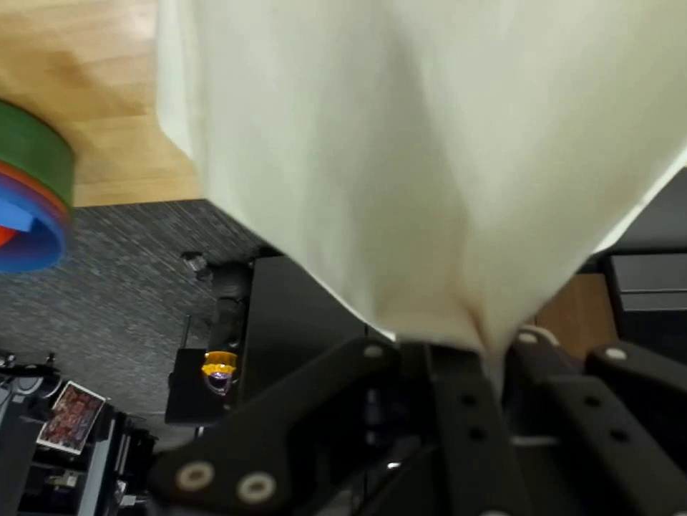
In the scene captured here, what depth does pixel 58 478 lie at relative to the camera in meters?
5.12

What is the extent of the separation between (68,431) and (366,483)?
5895 mm

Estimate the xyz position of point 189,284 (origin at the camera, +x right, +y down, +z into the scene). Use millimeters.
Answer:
(-873, 153, 3029)

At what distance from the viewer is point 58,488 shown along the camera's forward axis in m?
5.11

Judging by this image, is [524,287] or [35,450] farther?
[35,450]

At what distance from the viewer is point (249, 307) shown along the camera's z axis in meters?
2.47

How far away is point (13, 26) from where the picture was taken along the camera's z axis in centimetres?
28.0

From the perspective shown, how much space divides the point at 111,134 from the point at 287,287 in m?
2.14

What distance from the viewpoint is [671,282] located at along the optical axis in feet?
7.53

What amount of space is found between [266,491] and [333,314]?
7.475ft

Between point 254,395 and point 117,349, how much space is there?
2.31m

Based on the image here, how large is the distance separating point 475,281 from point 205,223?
2400 millimetres

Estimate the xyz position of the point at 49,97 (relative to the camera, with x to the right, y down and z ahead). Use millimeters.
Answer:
(-176, -97, 323)

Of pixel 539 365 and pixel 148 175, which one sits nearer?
pixel 539 365

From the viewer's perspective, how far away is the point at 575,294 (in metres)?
2.44

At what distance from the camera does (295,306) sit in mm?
2411

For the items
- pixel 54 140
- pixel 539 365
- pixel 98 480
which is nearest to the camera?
pixel 539 365

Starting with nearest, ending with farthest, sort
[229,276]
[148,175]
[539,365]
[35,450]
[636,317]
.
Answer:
[539,365]
[148,175]
[636,317]
[229,276]
[35,450]

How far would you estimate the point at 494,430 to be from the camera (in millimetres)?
87

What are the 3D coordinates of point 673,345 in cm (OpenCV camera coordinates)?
(138.4, 36.9, 215.0)

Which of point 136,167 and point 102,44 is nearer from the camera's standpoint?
point 102,44

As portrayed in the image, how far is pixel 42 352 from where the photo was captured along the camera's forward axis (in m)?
4.19

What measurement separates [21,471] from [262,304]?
3419 mm
